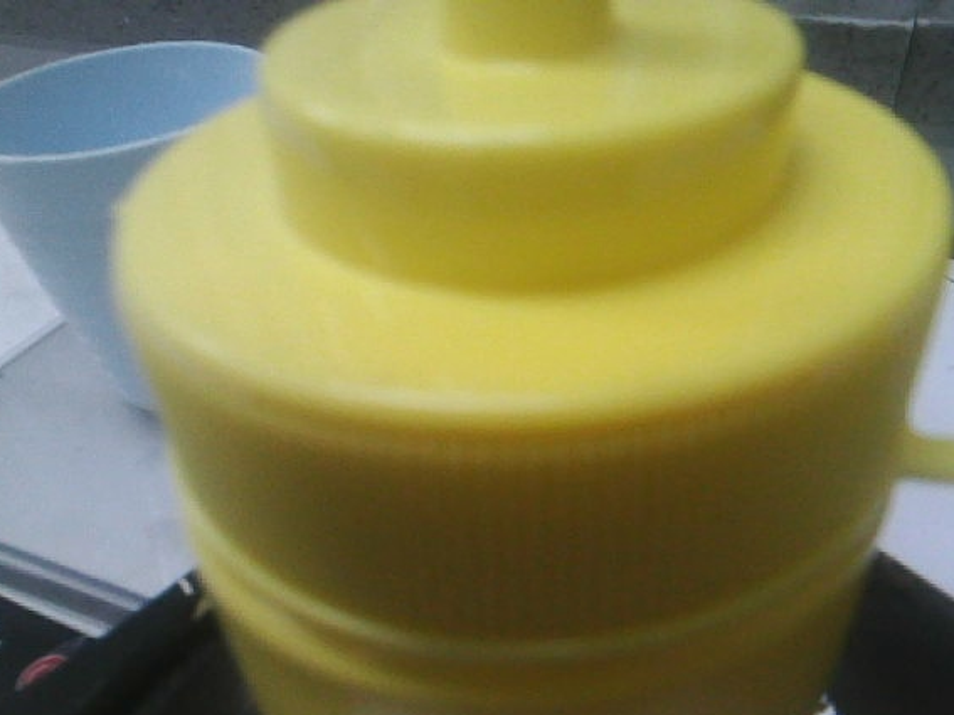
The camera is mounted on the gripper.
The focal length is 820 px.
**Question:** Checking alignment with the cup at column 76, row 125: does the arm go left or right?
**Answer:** Going by the photo, left.

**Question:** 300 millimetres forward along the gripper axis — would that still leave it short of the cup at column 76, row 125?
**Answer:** no

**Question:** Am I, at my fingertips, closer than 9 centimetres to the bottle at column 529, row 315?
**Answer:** yes

